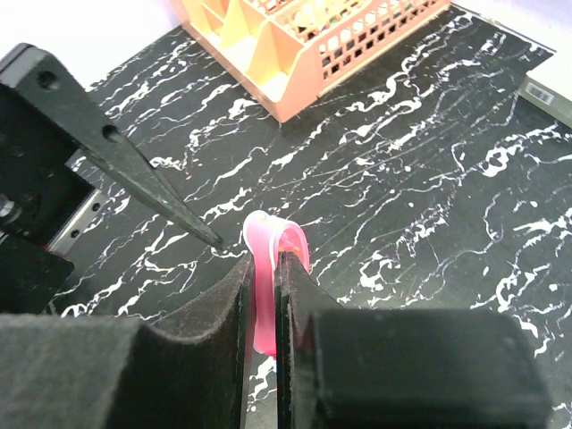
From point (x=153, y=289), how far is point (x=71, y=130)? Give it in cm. 30 cm
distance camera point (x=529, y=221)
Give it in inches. 14 in
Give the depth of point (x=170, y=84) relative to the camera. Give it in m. 0.58 m
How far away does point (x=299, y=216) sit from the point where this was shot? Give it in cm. 42 cm
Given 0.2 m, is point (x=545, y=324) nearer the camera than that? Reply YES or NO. NO
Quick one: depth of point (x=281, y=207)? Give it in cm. 43 cm
